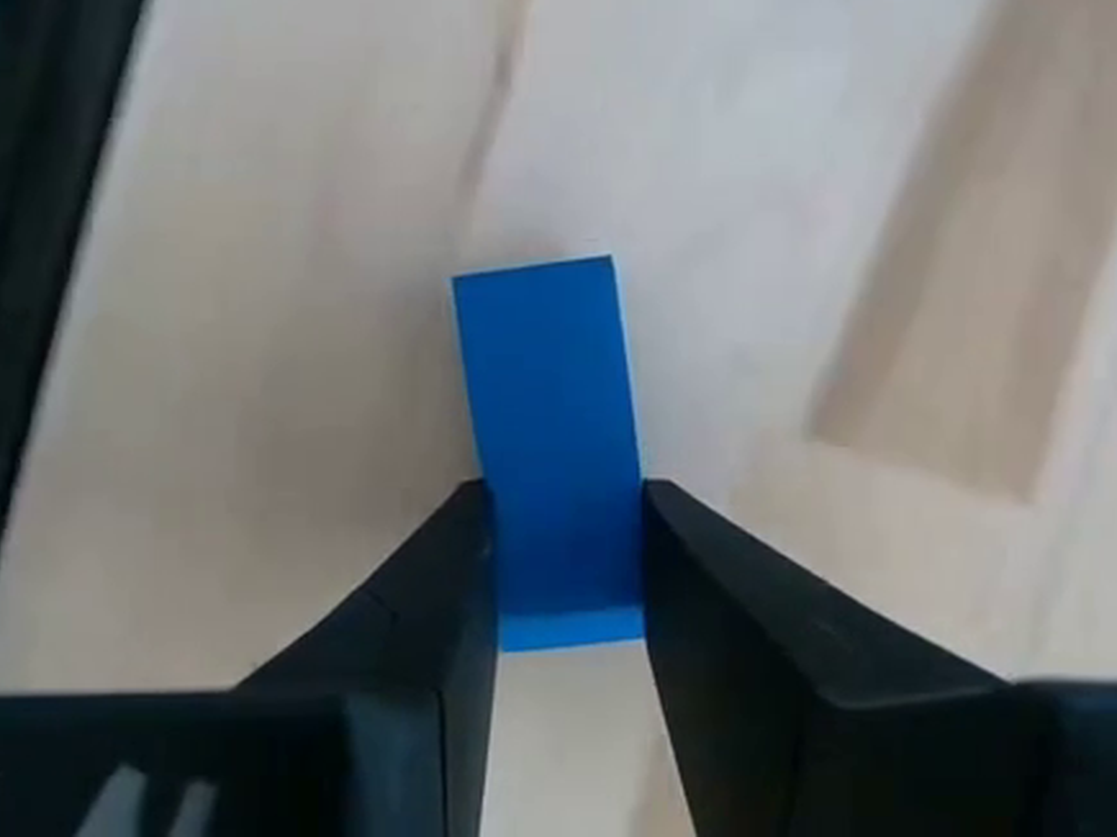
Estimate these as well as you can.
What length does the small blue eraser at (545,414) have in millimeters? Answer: 44
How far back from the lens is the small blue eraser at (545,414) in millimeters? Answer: 95
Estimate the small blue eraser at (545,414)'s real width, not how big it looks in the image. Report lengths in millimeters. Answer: 19
